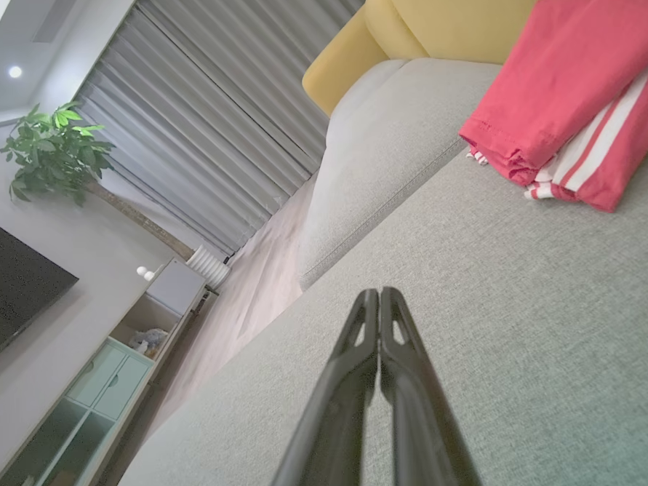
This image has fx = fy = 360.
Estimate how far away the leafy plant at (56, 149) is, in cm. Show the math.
Physical span ≈ 65.0 cm
Endpoints: (53, 192), (59, 107)
Span in pixels = √((59 - 53)² + (192 - 107)²) = 85 px
Depth = focal length × physical span / span in pixels = 360 × 65.0 / 85 = 275.3 cm
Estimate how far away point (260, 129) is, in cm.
346.1
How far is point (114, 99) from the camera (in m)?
3.23
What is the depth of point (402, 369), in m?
0.07
